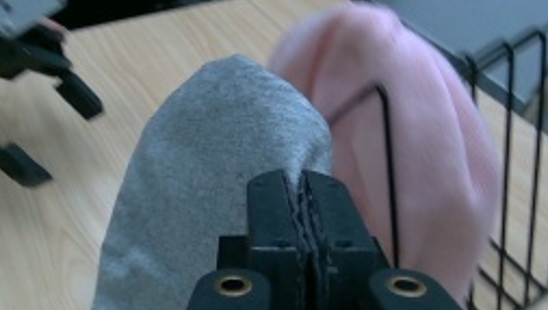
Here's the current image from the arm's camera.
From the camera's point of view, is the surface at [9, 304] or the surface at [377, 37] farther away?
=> The surface at [9, 304]
